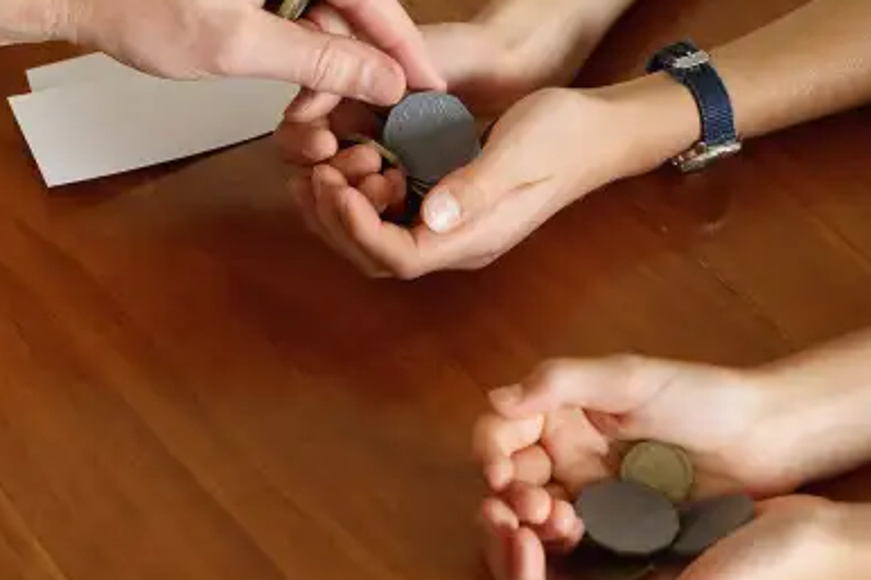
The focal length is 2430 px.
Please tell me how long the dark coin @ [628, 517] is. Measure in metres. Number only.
0.031
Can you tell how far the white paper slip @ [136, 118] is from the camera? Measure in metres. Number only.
0.835
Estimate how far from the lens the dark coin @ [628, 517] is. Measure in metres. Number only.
0.712
